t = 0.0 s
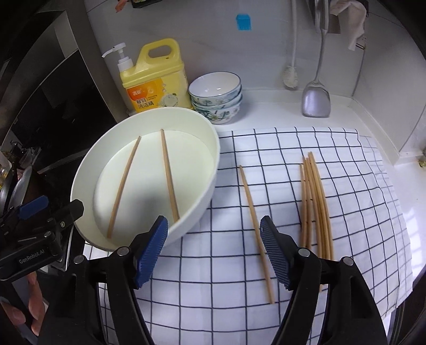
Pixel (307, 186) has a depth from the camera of 26 cm.
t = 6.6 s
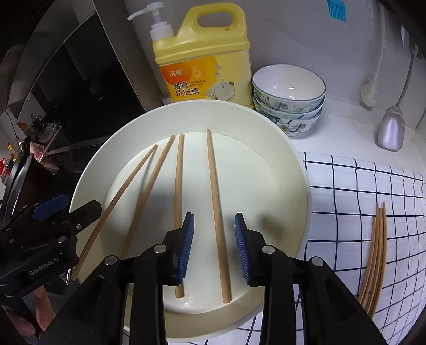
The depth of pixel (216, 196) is 20 cm.
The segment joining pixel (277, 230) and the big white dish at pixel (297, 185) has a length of 6 cm.
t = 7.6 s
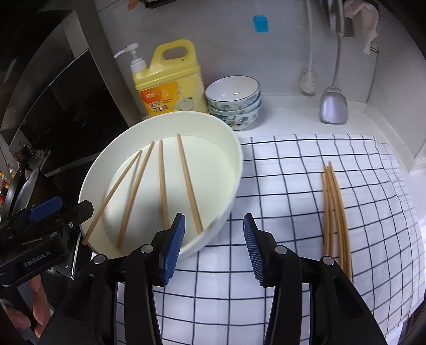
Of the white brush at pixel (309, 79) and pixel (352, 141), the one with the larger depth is the white brush at pixel (309, 79).
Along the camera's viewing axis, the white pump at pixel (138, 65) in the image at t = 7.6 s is 24 cm out.
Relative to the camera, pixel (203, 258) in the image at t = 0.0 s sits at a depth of 22 cm.
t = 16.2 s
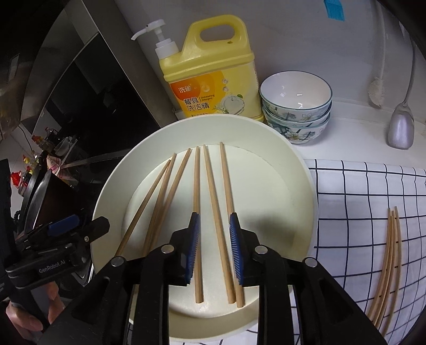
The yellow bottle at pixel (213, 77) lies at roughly 20 cm from the camera.
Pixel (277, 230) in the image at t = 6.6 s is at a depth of 16 cm.
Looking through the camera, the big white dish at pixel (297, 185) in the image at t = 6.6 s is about 14 cm away.
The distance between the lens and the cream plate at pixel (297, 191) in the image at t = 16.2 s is 16 cm.
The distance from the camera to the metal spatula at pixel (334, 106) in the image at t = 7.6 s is 29 cm.
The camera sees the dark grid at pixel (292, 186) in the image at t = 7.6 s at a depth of 26 cm.
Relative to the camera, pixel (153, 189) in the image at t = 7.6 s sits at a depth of 27 cm.
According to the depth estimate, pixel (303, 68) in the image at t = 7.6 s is 30 cm from the camera.
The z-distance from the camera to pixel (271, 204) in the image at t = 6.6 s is 18 cm.
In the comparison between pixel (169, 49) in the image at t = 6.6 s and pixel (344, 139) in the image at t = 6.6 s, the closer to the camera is pixel (169, 49) in the image at t = 6.6 s.
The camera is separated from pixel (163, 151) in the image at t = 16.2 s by 28 cm.
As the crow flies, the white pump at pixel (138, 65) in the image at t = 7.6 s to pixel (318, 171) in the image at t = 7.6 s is 41 cm.
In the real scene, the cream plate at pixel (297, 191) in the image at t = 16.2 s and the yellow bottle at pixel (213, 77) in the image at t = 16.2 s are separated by 19 cm, point to point.
